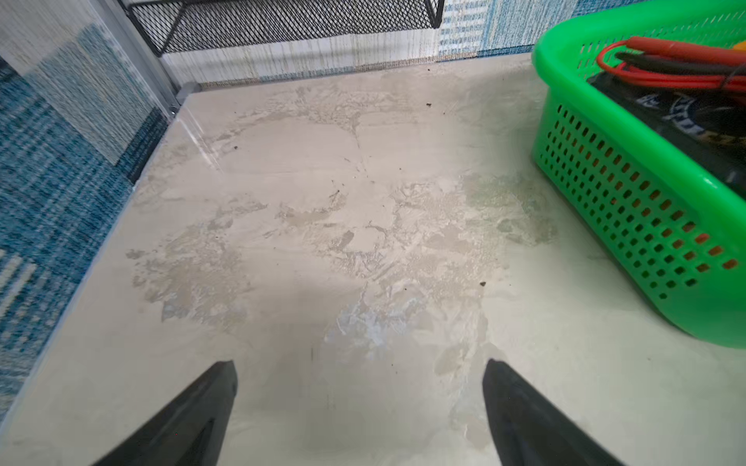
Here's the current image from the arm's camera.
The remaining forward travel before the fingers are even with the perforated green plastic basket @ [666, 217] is 7 centimetres.
